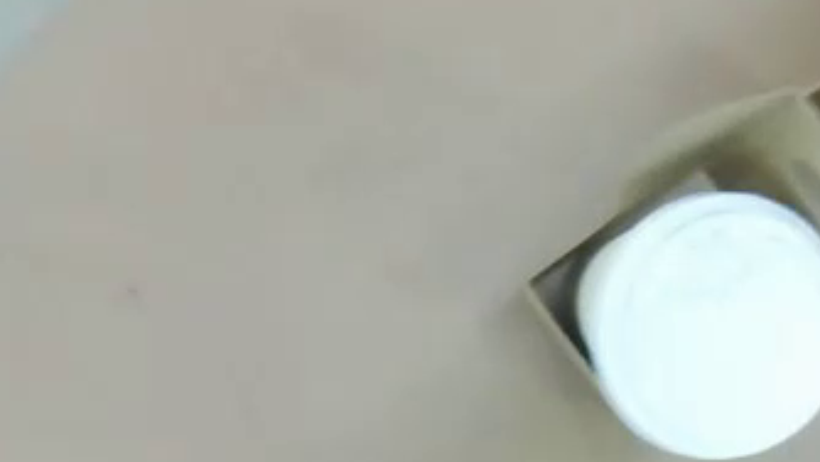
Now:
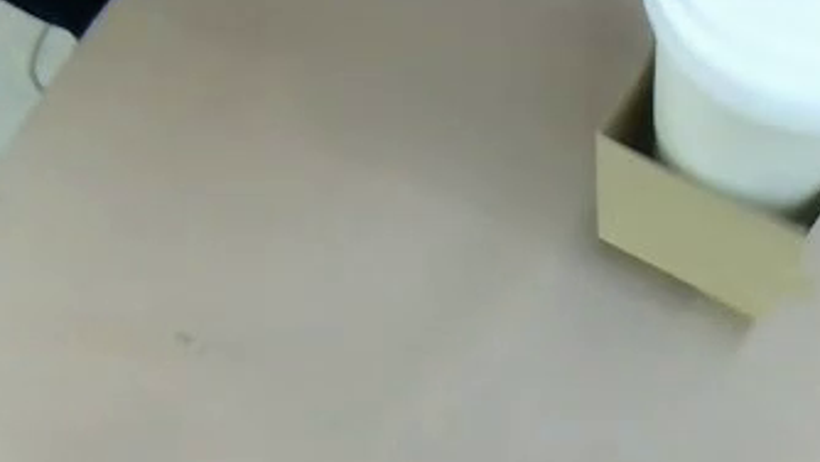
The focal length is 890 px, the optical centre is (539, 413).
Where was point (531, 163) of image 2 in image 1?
[486, 206]
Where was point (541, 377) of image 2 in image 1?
[447, 403]
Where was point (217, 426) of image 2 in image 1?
[153, 374]
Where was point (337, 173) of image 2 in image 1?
[309, 169]
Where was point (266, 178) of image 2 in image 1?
[243, 156]
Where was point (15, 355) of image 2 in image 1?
out of view
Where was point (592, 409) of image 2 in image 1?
[485, 442]
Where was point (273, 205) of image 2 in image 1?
[244, 184]
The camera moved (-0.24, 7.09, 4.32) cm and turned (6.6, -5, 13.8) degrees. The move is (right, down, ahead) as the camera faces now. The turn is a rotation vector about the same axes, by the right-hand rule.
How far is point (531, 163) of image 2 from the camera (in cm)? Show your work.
Same point in image 1: (486, 206)
Lens distortion: small
Without the rotation = (486, 206) rotated by (-6.6, 5, -13.8) degrees = (529, 320)
Parallax in y = 320 - 163 = 157 px
Pixels from centre = 320 - 413 = -93 px
Depth = (focal length * move down - pixels from centre * move ahead) / parallax = (890 * 7.09 - (-93) * 4.32) / 157 = (6310.1 - (-401.76)) / 157 = 6711.86 / 157 = 42.8 cm
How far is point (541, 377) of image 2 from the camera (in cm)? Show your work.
Same point in image 1: (447, 403)
Lens distortion: small
Without the rotation = (447, 403) rotated by (-6.6, 5, -13.8) degrees = (537, 518)
Parallax in y = 518 - 377 = 141 px
Pixels from centre = 518 - 413 = 105 px
Depth = (focal length * move down - pixels from centre * move ahead) / parallax = (890 * 7.09 - 105 * 4.32) / 141 = (6310.1 - 453.6) / 141 = 5856.5 / 141 = 41.5 cm
